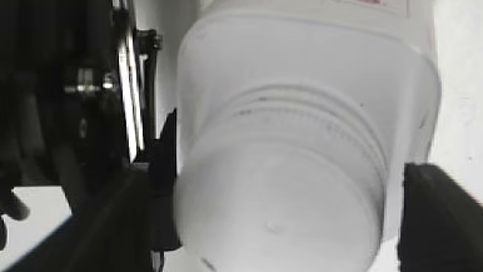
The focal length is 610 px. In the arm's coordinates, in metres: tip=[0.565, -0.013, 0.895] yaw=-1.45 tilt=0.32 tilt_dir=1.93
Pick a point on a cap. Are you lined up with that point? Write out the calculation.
Cap: pixel (285, 224)
Spot straight below the gripper: (275, 212)
Offset right in the image ≈ 0.003 m
Offset up in the image ≈ 0.002 m
Image right, in the arm's axes = (cos(yaw), sin(yaw)) = (cos(-1.45), sin(-1.45)) = (0.121, -0.993)
Image up, in the arm's axes = (-sin(yaw), cos(yaw)) = (0.993, 0.121)
Move = offset right × image right + offset up × image up = 0.003 × (0.121, -0.993) + 0.002 × (0.993, 0.121) = (0.002, -0.003) m
Target = tip + move = (0.565, -0.013) + (0.002, -0.003) = (0.567, -0.016) m
Distance to move = √(0.002² + (-0.003)²) = 0.004 m
Lined up (within 0.02 m)? 0.004 < 0.02, so yes
